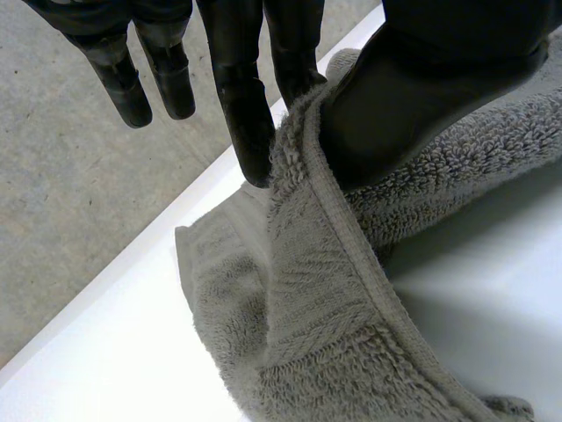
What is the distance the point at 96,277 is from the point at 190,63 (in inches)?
17.57

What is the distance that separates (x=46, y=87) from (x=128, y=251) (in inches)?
11.86

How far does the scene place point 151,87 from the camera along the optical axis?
0.65m

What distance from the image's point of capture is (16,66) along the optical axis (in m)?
0.54

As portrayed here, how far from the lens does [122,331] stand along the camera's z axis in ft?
1.16

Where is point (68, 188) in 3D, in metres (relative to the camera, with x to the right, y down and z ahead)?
(-0.367, -0.044, 0.590)

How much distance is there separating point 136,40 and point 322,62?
411 mm

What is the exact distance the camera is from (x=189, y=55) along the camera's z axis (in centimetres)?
68.0

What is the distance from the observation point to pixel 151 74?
641mm

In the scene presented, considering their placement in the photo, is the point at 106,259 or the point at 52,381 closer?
the point at 52,381

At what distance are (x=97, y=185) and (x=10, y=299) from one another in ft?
0.75

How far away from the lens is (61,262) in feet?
1.94

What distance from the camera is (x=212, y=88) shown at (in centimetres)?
70.8

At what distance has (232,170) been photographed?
1.929ft

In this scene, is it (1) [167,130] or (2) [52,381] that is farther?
(1) [167,130]

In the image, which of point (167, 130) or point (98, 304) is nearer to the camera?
point (98, 304)

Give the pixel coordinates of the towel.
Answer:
[325, 334]

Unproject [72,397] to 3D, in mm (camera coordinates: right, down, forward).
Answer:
(-190, 167, 309)
